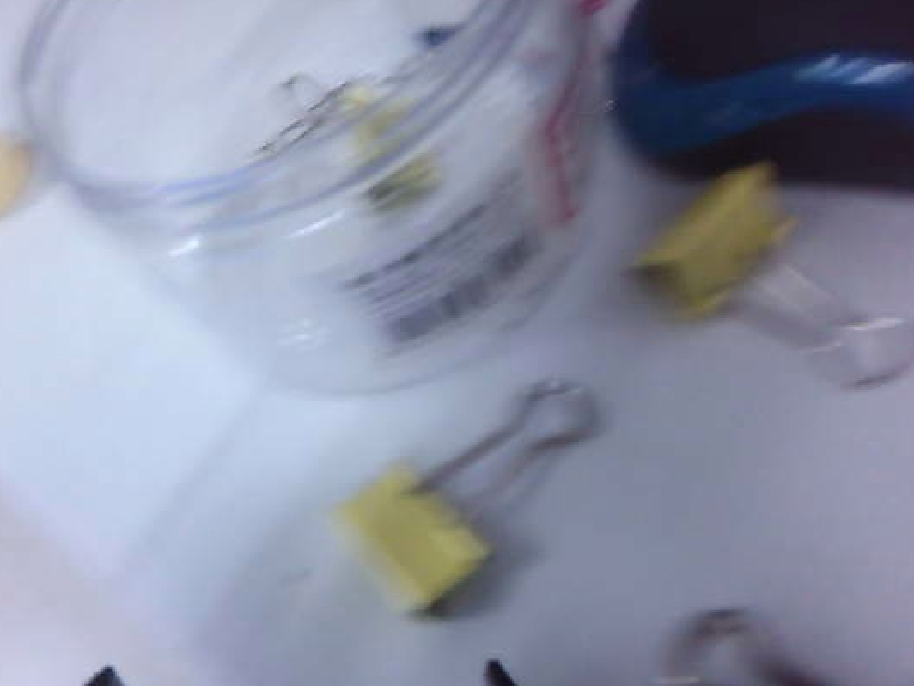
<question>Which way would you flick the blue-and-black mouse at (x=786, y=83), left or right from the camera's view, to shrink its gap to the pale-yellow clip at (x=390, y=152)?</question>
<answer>Left.</answer>
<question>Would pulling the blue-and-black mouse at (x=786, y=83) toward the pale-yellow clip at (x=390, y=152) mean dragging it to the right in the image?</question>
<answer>No.</answer>
